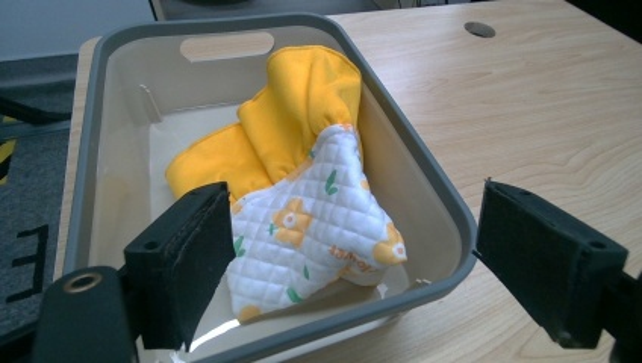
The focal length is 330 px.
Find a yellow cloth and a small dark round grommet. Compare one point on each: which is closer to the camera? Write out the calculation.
Yellow cloth: pixel (249, 155), depth: about 25.2 cm
Small dark round grommet: pixel (476, 27), depth: about 50.5 cm
Comparison: 25.2 < 50.5
Answer: yellow cloth
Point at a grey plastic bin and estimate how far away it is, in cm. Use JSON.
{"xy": [168, 91], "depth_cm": 30.7}
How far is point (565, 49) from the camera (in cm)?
48.9
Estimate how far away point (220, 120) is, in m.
0.33
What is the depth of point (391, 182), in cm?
23.8
